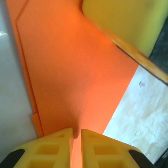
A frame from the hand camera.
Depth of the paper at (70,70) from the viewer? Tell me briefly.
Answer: 7.7 cm from the camera.
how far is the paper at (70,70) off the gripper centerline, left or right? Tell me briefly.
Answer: About 0.3 cm left.
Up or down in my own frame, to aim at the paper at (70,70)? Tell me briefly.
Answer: Needs to go up.
